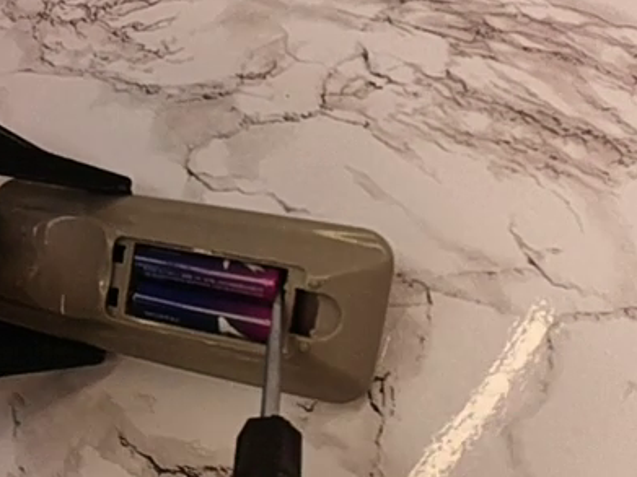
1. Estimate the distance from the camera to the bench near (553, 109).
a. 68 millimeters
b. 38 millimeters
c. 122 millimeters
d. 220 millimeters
d. 220 millimeters
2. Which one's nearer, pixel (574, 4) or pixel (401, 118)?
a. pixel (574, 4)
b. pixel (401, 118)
b. pixel (401, 118)
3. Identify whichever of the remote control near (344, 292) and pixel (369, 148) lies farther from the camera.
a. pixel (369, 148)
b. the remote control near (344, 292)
a. pixel (369, 148)
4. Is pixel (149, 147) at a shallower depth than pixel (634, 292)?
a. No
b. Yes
a. No
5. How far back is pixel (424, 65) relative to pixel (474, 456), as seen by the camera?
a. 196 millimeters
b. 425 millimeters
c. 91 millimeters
c. 91 millimeters
